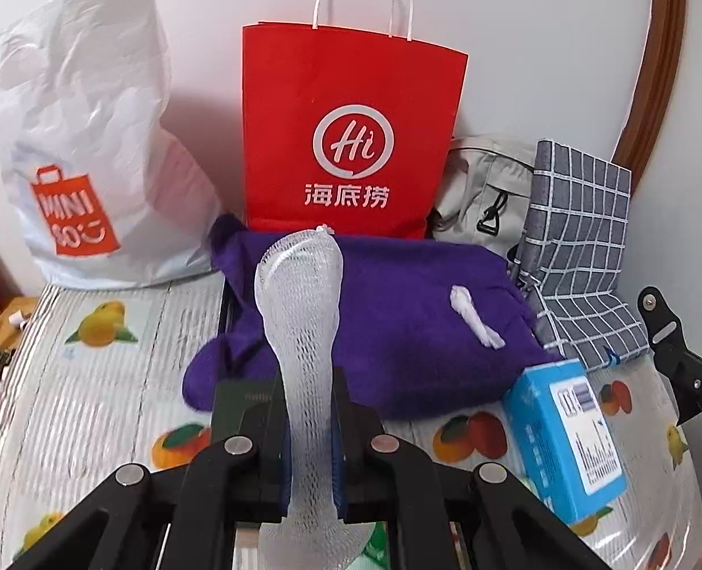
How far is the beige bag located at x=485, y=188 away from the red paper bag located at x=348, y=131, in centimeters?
Roughly 20.9 cm.
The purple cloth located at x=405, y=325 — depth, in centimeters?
Roughly 38.1 cm.
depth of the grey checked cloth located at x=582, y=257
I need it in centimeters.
Roughly 44.2 cm.
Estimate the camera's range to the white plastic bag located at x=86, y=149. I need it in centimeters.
Roughly 20.4 cm.
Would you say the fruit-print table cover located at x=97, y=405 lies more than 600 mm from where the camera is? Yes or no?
No.
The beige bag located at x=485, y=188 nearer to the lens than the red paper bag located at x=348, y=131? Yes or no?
No.
